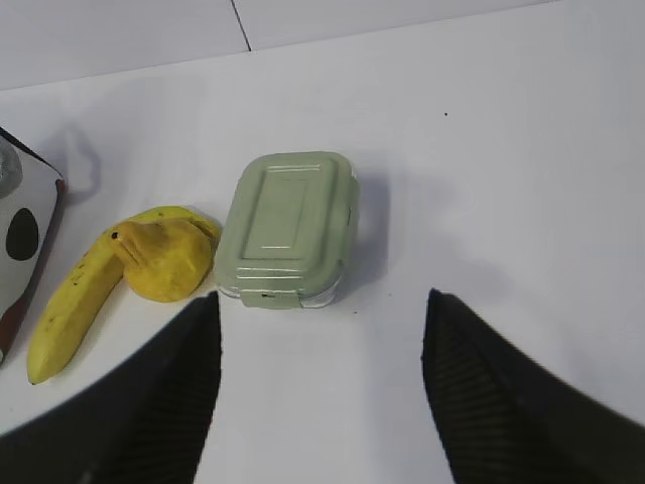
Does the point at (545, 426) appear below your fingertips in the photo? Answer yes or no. Yes
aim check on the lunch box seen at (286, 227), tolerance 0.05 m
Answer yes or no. No
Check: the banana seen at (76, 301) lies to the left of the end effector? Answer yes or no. Yes
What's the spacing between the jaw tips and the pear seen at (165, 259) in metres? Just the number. 0.309
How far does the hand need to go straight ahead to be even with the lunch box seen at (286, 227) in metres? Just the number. 0.253
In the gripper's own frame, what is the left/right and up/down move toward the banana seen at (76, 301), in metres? left by 0.203 and down by 0.163
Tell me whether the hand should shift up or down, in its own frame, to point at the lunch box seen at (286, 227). down
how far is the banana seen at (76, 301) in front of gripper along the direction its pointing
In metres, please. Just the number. 0.264
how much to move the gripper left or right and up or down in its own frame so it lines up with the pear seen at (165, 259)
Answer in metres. left by 0.121 and down by 0.120
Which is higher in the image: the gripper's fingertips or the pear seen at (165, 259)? The pear seen at (165, 259)
